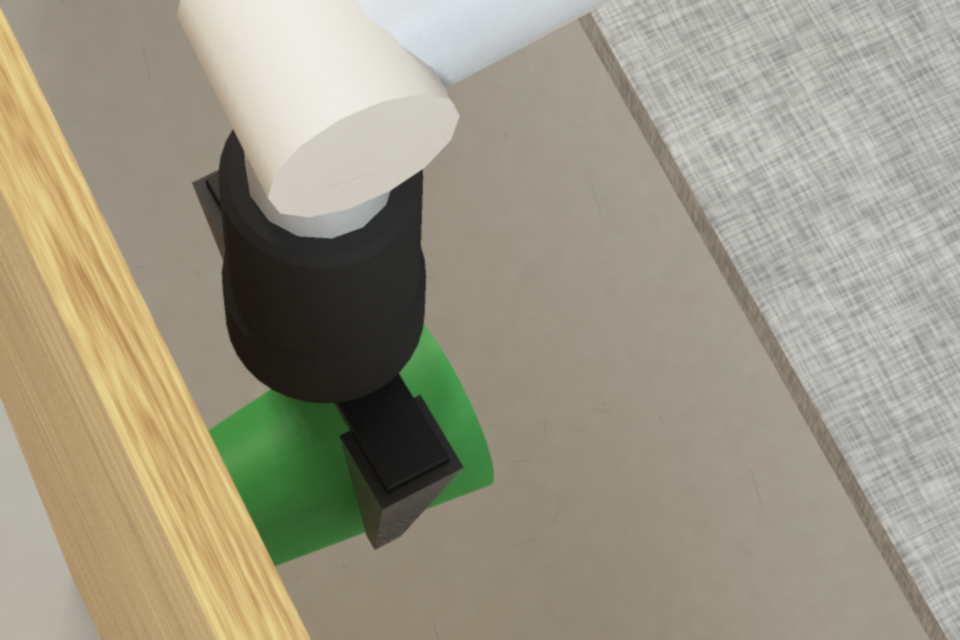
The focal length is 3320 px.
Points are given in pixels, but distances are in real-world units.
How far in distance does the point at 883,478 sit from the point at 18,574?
0.94 meters

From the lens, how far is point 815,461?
7.165 feet

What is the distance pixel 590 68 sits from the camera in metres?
2.30

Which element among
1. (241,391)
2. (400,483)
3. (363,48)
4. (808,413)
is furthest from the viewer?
(241,391)

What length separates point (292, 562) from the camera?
2.16 m

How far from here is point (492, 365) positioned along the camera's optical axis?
2.21 metres

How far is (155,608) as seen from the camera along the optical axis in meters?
1.06

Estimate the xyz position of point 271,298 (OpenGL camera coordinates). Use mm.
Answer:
(-65, 7, -1042)

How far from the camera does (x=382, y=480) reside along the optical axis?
110.2cm

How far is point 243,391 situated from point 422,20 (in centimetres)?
128.9

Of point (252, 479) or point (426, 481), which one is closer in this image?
point (426, 481)

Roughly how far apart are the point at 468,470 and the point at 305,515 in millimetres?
64

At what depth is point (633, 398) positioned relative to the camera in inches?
86.72

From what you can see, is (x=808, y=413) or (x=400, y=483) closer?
(x=400, y=483)

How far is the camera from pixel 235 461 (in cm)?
121.3

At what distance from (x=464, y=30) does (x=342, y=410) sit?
0.694 feet

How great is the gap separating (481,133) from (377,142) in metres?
1.34

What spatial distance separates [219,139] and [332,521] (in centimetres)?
108.5

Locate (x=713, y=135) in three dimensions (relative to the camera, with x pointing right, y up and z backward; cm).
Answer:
(10.0, 7.9, -141.5)

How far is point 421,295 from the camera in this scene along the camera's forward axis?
109.0 centimetres

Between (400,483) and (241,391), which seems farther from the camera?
(241,391)

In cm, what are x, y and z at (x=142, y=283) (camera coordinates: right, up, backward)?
(-22.8, 2.5, -224.0)

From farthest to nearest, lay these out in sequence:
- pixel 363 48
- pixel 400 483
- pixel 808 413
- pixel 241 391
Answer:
pixel 241 391
pixel 808 413
pixel 400 483
pixel 363 48
